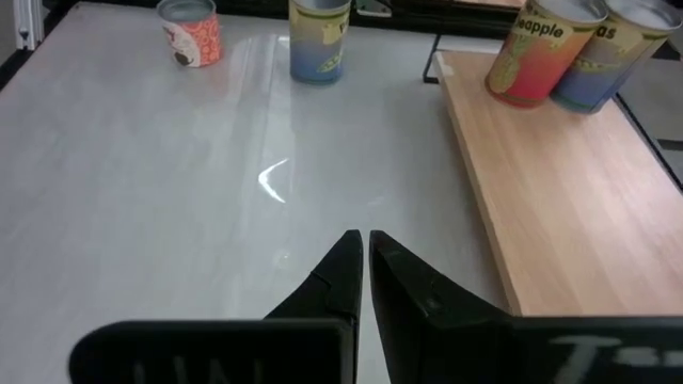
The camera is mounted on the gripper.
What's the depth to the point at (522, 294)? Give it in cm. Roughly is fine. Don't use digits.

twenty-five centimetres

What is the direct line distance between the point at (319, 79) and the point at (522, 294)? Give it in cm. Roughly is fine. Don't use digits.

thirty-one centimetres

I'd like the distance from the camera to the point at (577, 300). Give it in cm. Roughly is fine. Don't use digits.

twenty-five centimetres

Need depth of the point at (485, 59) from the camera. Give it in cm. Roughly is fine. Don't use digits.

forty-two centimetres

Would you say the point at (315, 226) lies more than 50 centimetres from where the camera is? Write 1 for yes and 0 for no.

0

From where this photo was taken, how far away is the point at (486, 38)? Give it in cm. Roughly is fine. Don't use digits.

fifty-three centimetres

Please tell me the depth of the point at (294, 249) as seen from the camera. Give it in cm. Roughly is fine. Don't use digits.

thirty centimetres

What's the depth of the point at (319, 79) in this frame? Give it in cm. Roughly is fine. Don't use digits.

forty-two centimetres

